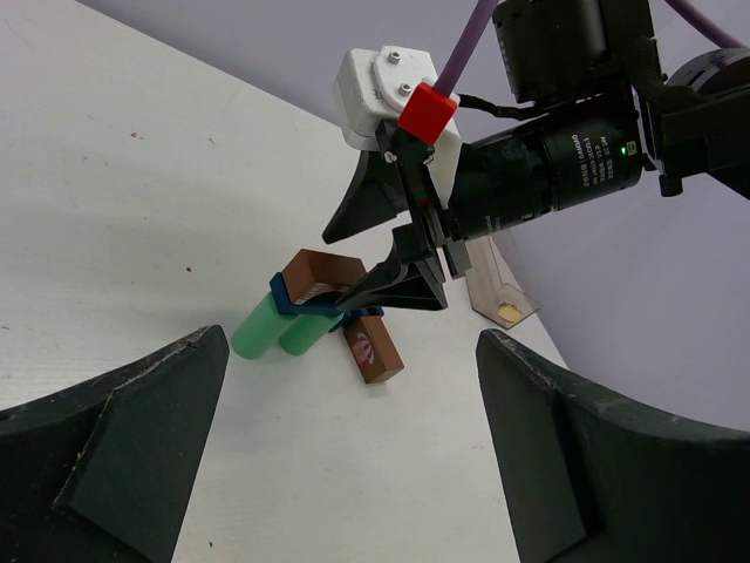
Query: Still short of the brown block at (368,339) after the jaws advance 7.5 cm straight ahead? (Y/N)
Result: Y
